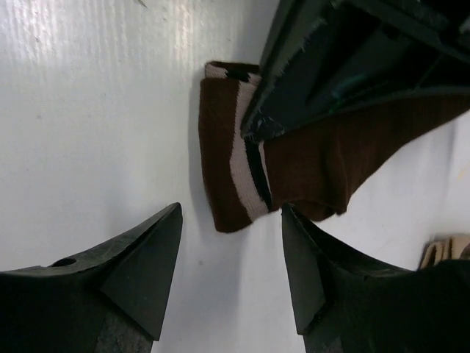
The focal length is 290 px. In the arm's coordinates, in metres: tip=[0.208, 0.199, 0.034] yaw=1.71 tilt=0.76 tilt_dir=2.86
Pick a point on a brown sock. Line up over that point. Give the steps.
Brown sock: at (312, 167)
Going straight down, the gripper lands at: (225, 205)
Error right in the image ≈ 0.065 m
Error up in the image ≈ 0.014 m
Image right, in the arm's axes = (cos(yaw), sin(yaw)) = (cos(1.71), sin(1.71)) = (-0.139, 0.990)
Image up, in the arm's axes = (-sin(yaw), cos(yaw)) = (-0.990, -0.139)
Move = error right * image right + error up * image up = 0.065 * (-0.139, 0.990) + 0.014 * (-0.990, -0.139) = (-0.023, 0.062) m
Goal = tip + move = (0.208, 0.199) + (-0.023, 0.062) = (0.185, 0.261) m
Length of the move = sqrt((-0.023)^2 + 0.062^2) = 0.066 m
Lined up to begin with (within 0.02 m)? 0.066 >= 0.02, so no
